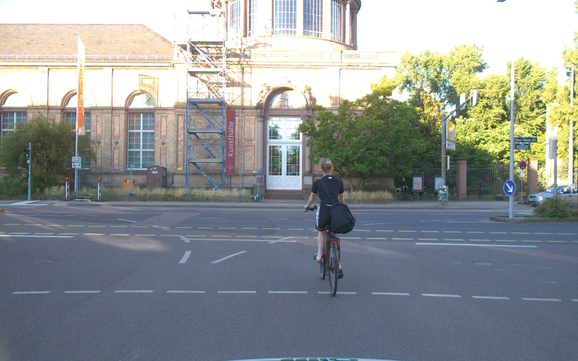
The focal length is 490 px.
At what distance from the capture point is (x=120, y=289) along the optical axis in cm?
690

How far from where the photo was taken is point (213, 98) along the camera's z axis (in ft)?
115

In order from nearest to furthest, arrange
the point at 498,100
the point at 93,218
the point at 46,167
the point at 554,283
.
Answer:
1. the point at 554,283
2. the point at 93,218
3. the point at 46,167
4. the point at 498,100

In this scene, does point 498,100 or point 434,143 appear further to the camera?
point 498,100

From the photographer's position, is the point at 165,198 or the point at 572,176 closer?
the point at 165,198

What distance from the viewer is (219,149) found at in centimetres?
3605

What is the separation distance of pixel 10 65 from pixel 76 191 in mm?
12706

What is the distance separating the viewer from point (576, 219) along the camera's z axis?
18.6 meters

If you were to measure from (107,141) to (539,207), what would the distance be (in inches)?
1177

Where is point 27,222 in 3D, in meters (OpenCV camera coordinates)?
(-9.04, 1.46, 16.51)

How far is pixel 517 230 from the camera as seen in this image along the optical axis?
15318mm

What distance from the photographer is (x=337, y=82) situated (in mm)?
36165

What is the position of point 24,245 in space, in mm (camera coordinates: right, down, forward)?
(-6300, 1517, 11374)

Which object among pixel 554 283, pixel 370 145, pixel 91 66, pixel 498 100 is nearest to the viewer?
pixel 554 283

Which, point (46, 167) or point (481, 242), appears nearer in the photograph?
point (481, 242)

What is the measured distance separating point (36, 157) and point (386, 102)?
25.3 metres

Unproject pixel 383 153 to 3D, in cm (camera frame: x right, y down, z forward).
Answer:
(623, -156, 3378)

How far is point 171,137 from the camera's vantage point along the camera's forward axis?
121ft

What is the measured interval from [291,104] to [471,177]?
15523 millimetres

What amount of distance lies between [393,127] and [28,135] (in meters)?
23.4

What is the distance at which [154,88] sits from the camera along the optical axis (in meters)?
36.9

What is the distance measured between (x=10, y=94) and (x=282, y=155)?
21561 mm

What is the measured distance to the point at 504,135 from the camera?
4887cm
